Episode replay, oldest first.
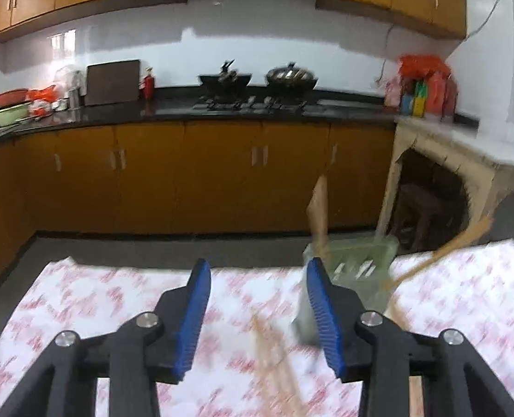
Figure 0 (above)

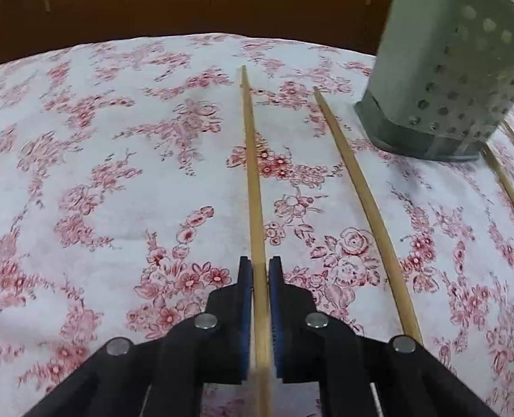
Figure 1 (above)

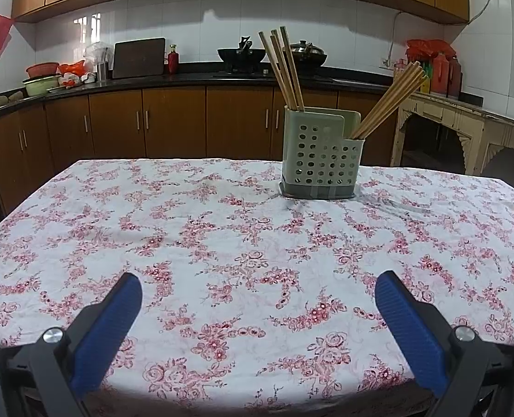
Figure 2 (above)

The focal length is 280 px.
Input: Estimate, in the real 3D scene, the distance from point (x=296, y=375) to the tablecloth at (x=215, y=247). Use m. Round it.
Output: Somewhere around 0.2 m.
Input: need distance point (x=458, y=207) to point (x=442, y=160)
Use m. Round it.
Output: Estimated: 1.1 m.
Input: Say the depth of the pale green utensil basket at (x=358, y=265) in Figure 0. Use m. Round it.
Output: Roughly 0.4 m from the viewpoint.
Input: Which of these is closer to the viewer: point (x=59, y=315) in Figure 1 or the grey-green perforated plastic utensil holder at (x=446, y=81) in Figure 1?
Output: The nearer one is point (x=59, y=315) in Figure 1.
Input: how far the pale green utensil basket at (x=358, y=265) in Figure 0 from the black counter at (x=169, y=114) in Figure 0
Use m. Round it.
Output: They're about 1.3 m apart.
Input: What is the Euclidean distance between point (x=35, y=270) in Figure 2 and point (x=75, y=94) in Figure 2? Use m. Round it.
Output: Somewhere around 1.6 m.
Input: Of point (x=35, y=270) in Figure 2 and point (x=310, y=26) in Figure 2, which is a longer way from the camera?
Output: Point (x=310, y=26) in Figure 2 is more distant.
